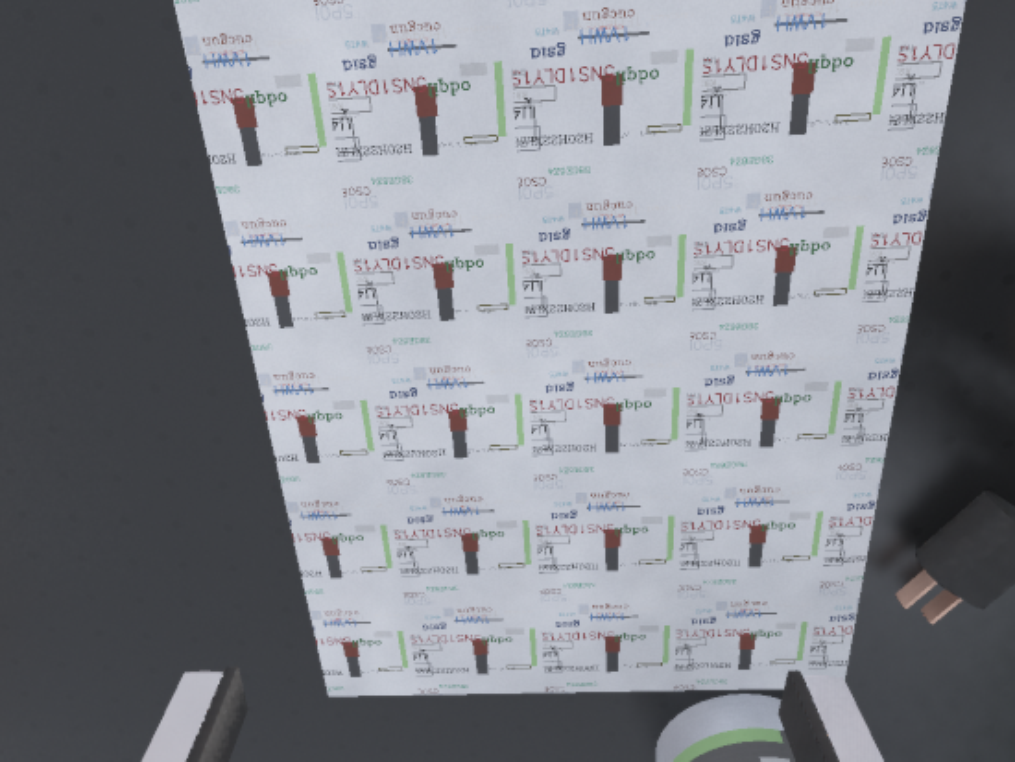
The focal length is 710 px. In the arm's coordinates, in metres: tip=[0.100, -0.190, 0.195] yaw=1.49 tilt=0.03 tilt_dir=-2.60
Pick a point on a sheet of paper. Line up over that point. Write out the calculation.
Sheet of paper: at (574, 250)
Going straight down, the gripper lands at: (518, 373)
Offset right in the image ≈ 0.018 m
Offset up in the image ≈ 0.043 m
Image right, in the arm's axes = (cos(yaw), sin(yaw)) = (cos(1.49), sin(1.49)) = (0.081, 0.997)
Image up, in the arm's axes = (-sin(yaw), cos(yaw)) = (-0.997, 0.081)
Move = offset right × image right + offset up × image up = 0.018 × (0.081, 0.997) + 0.043 × (-0.997, 0.081) = (-0.041, 0.021) m
Goal = tip + move = (0.100, -0.190) + (-0.041, 0.021) = (0.059, -0.169) m
Distance to move = √((-0.041)² + 0.021²) = 0.046 m
Already lined up (within 0.02 m)? 0.046 ≥ 0.02, so no
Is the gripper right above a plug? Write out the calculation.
Plug: at (977, 556)
Going straight down, the gripper lands at: (518, 373)
Offset right in the image ≈ 0.153 m
Offset up in the image ≈ -0.057 m
Image right, in the arm's axes = (cos(yaw), sin(yaw)) = (cos(1.49), sin(1.49)) = (0.081, 0.997)
Image up, in the arm's axes = (-sin(yaw), cos(yaw)) = (-0.997, 0.081)
Move = offset right × image right + offset up × image up = 0.153 × (0.081, 0.997) + (-0.057) × (-0.997, 0.081) = (0.069, 0.148) m
Goal = tip + move = (0.100, -0.190) + (0.069, 0.148) = (0.169, -0.042) m
Distance to move = √(0.069² + 0.148²) = 0.163 m
Lined up (within 0.02 m)? 0.163 ≥ 0.02, so no
